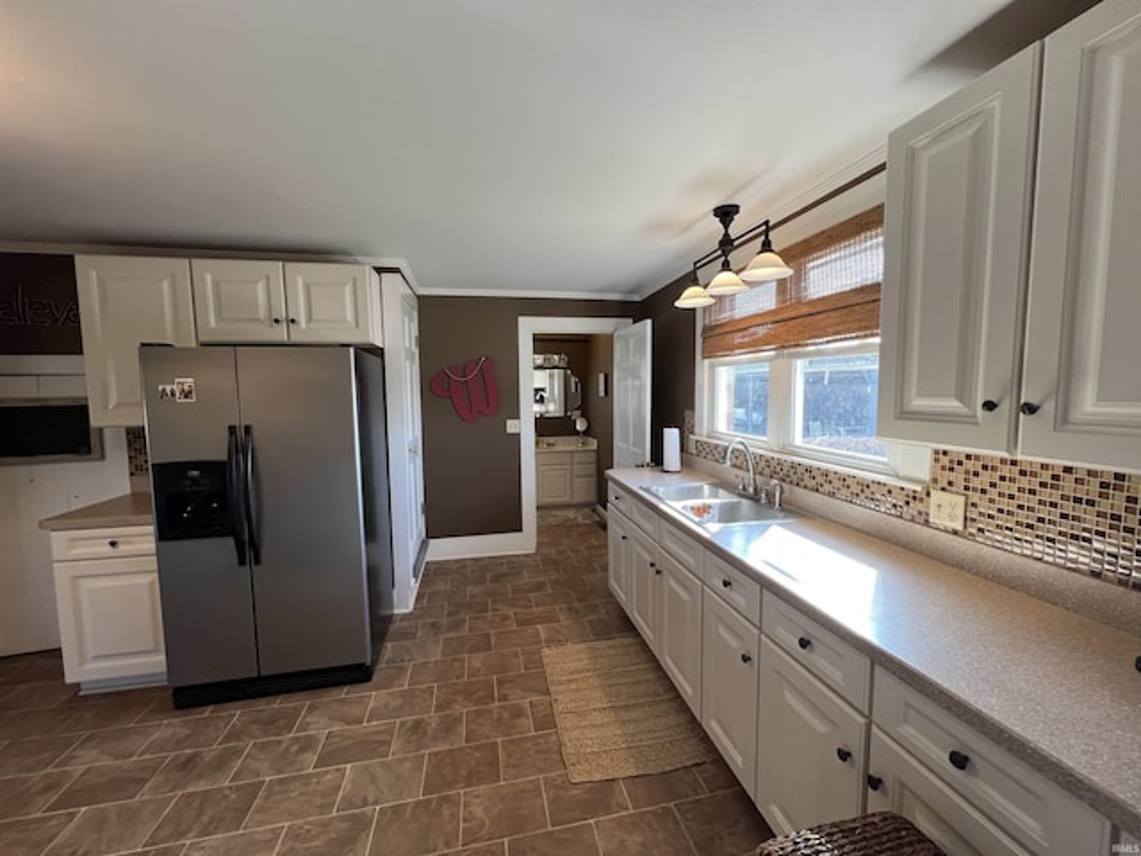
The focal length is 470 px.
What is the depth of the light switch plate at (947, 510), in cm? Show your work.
Opposite edges: (947, 491), (947, 530)
Actual size ≈ 12.5 cm
Apparent size = 530 - 491 = 39 px
Depth = focal length · actual size / apparent size = 470 · 12.5 / 39 = 150.6 cm
